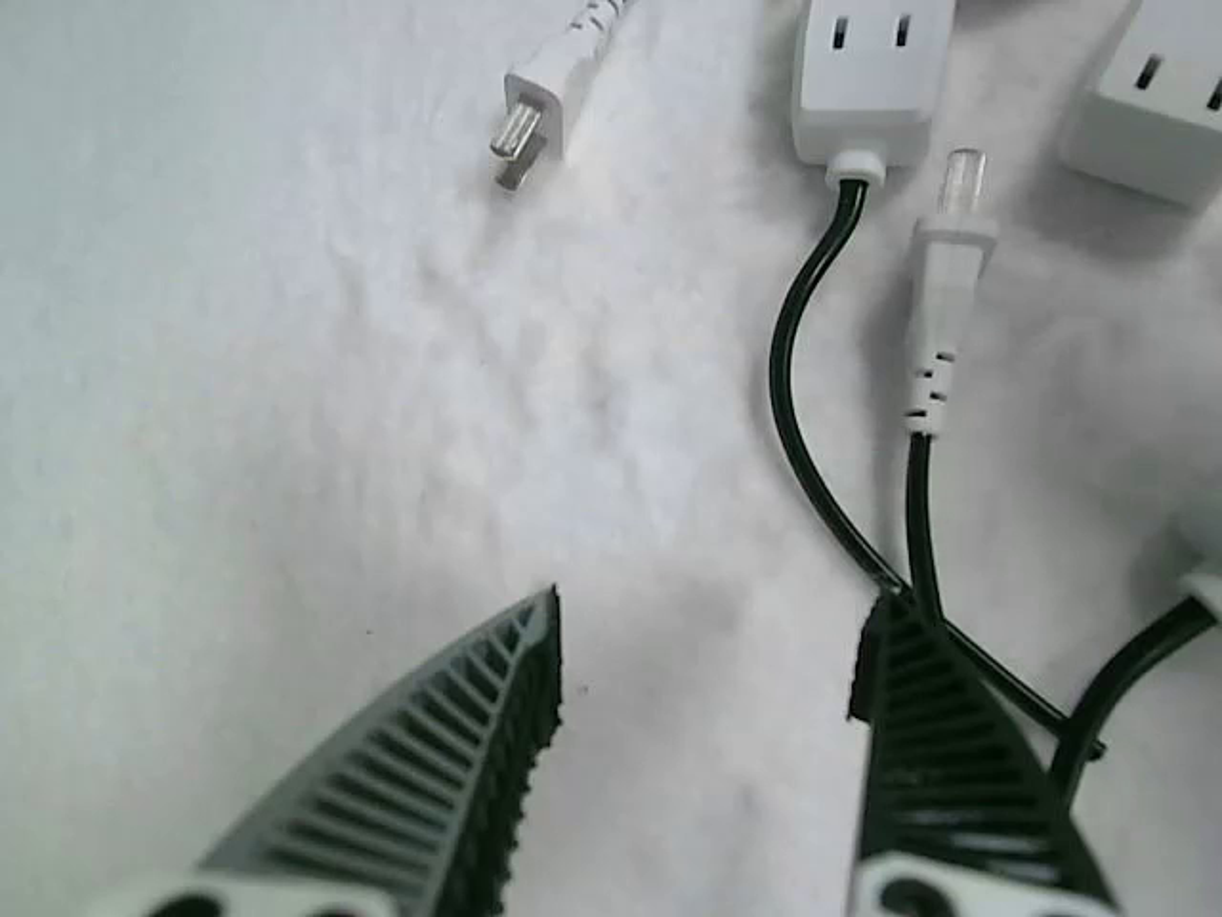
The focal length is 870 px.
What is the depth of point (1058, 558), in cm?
13.7
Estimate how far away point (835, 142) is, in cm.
15.2
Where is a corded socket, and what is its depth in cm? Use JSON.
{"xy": [875, 48], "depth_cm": 14.8}
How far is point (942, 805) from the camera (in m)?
0.09
